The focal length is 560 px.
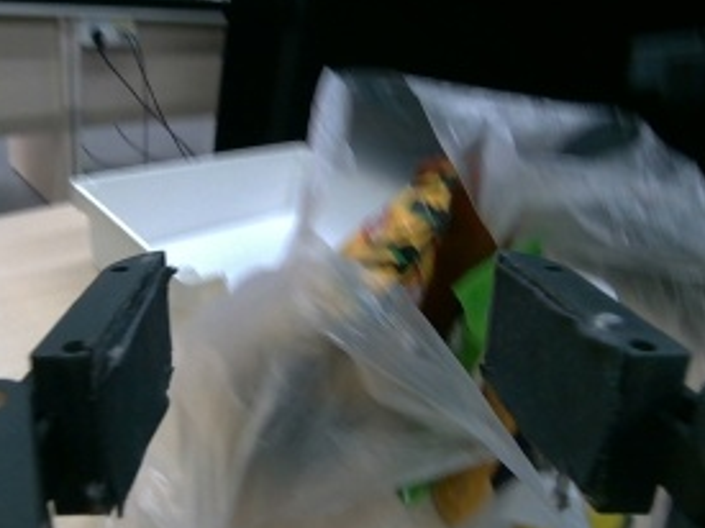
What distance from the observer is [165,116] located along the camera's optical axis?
1677mm

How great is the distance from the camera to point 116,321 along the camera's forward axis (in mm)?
73

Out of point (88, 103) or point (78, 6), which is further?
point (88, 103)

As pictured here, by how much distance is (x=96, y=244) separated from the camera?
1.547 ft

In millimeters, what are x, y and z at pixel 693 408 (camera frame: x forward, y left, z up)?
(72, -40, -17)

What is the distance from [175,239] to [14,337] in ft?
0.664

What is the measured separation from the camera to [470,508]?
33.1 centimetres

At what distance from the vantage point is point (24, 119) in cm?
154.9

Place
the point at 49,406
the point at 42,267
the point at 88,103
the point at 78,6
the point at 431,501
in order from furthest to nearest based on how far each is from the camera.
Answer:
the point at 88,103 → the point at 78,6 → the point at 42,267 → the point at 431,501 → the point at 49,406

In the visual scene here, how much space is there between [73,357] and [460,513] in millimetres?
320

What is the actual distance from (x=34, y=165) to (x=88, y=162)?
1.069 ft

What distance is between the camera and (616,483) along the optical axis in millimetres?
77

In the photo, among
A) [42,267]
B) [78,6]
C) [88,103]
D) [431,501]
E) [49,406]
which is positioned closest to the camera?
[49,406]

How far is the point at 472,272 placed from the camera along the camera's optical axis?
1.039ft

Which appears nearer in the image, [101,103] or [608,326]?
[608,326]

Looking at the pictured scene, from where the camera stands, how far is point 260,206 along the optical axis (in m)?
0.644

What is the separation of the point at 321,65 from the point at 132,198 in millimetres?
956

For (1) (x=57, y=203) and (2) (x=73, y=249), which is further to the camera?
(1) (x=57, y=203)

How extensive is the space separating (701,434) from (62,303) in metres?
0.471

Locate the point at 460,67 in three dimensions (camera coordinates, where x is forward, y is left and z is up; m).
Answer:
(1.173, -0.219, 0.406)

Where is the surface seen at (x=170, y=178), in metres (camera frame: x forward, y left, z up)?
(0.535, 0.181, 0.086)

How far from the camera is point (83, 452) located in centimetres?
6.5
